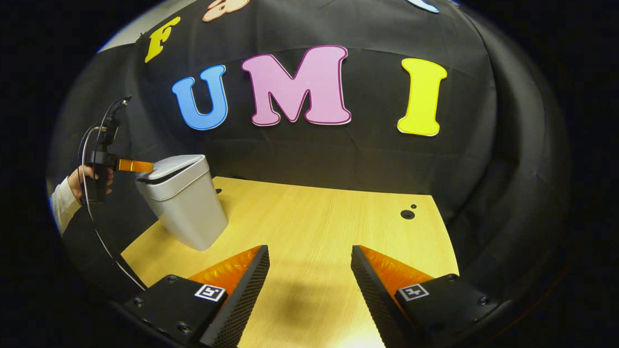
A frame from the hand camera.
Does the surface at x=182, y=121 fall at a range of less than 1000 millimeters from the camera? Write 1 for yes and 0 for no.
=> 1
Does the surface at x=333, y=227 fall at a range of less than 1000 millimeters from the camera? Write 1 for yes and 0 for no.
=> 1
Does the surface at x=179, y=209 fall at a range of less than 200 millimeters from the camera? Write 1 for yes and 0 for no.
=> 0
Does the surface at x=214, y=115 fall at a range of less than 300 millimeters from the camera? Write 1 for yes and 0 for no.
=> 0
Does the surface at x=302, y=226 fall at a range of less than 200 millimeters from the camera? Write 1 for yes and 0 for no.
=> 0
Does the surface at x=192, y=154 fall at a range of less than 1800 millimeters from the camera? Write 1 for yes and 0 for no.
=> 1
